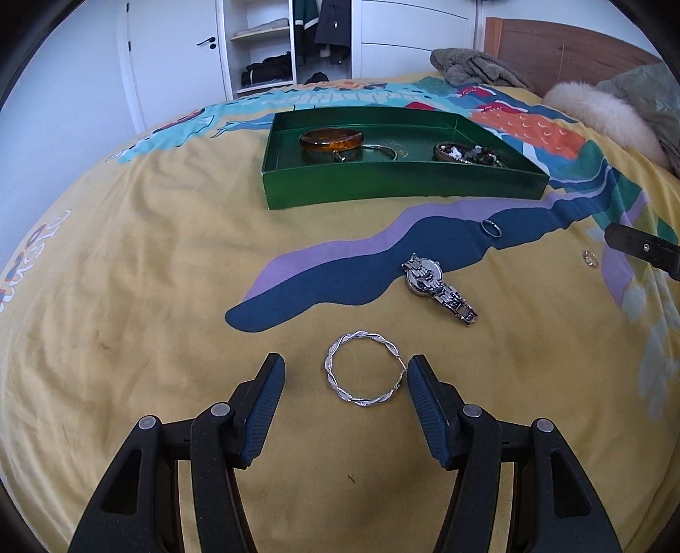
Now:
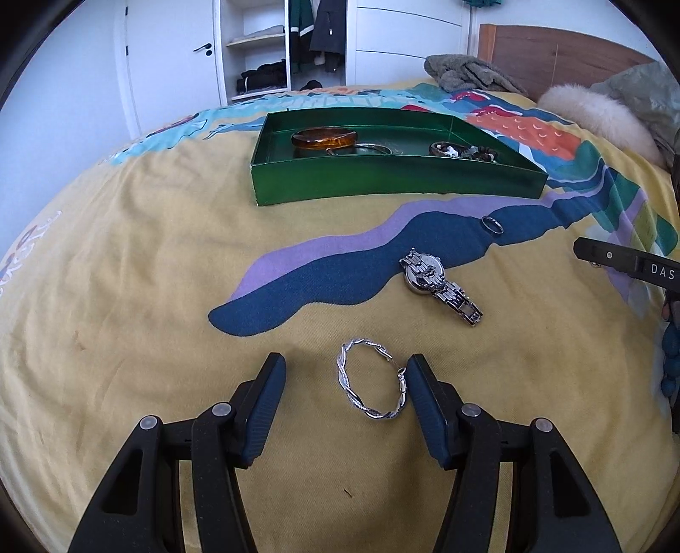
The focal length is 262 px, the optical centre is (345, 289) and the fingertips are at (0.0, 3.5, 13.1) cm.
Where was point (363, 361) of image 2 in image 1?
[365, 358]
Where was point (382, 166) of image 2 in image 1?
[387, 171]
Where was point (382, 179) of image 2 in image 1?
[387, 183]
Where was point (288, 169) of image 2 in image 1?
[297, 175]
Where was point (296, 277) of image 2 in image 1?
[306, 279]
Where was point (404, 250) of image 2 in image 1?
[406, 255]
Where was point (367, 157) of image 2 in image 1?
[373, 163]
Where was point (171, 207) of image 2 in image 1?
[184, 209]
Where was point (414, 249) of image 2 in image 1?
[415, 254]
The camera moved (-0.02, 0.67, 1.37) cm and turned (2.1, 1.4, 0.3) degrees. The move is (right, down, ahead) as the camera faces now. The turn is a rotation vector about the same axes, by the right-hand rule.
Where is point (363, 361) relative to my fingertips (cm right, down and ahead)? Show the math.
Same point in image 1: (365, 358)
Lens distortion: small
Corrected for the turn = (365, 358) rotated by (-2.1, -1.4, -0.3) degrees = (359, 368)
Disparity in y = 368 - 361 = 7 px, too small to triangulate
Estimated depth ≈ 11.1 cm
Right of the camera = (x - centre x) * depth / focal length = (363 - 345) * 11.1 / 262 = 0.8 cm
Down from the camera = (y - centre y) * depth / focal length = (361 - 289) * 11.1 / 262 = 3.1 cm
Offset = (right, down, depth) - fingertips = (0.8, 3.1, 11.1) - (0.0, 3.5, 13.1) = (0.8, -0.4, -2.0) cm
Would the fingertips close on that exact spot? yes
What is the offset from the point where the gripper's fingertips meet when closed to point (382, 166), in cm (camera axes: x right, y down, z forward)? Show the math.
Same point in image 1: (387, 171)
Lens distortion: small
Corrected for the turn = (387, 171) rotated by (-2.1, -1.4, -0.3) degrees = (379, 183)
Disparity in y = 183 - 166 = 17 px
Pixels from centre = 183 - 289 = -106 px
Depth = (focal length * move down - pixels from centre * move ahead) / disparity = (262 * 0.67 - (-106) * 1.37) / 17 = (175.54 - (-145.22)) / 17 = 320.76 / 17 = 18.9 cm
Right of the camera ≈ 2.9 cm
Down from the camera ≈ -9.7 cm
Offset = (right, down, depth) - fingertips = (2.9, -9.7, 18.9) - (0.0, 3.5, 13.1) = (2.9, -13.2, 5.8) cm
Would the fingertips close on that exact spot? no
